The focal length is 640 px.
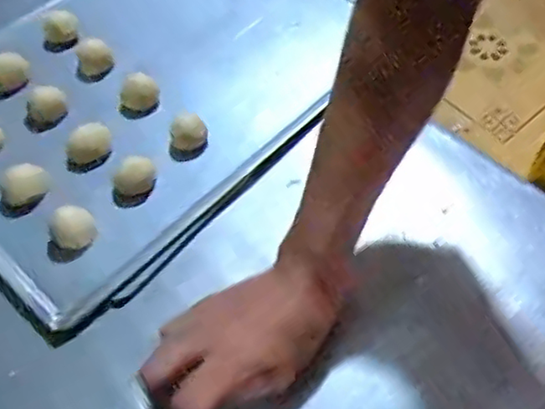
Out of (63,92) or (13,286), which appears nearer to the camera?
(13,286)

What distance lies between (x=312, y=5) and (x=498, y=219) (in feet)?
1.04

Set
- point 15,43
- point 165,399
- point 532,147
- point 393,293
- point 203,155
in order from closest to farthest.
point 165,399
point 393,293
point 203,155
point 15,43
point 532,147

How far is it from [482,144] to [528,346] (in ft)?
3.83

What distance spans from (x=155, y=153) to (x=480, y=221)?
0.30m

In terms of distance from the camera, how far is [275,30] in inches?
26.99

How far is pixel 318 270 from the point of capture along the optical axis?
1.492ft

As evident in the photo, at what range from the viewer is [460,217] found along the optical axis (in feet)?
1.77

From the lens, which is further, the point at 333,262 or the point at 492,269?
the point at 492,269

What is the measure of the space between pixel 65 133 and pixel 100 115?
0.04 meters

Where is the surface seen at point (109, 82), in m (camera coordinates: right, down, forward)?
(-0.158, -0.121, 0.637)

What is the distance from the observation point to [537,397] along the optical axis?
1.528 feet

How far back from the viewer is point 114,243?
0.55 meters

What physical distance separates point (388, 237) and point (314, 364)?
0.12 m

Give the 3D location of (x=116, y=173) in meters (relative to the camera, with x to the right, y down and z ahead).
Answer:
(-0.138, -0.029, 0.588)

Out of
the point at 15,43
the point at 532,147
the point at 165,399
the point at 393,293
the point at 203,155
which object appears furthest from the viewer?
the point at 532,147

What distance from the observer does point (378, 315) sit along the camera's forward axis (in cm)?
49.6

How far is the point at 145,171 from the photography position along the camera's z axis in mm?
588

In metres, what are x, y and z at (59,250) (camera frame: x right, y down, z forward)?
(-0.173, 0.036, 0.547)

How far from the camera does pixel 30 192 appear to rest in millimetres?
577

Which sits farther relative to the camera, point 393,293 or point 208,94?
point 208,94

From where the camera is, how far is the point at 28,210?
0.57 m

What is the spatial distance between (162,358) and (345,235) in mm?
151
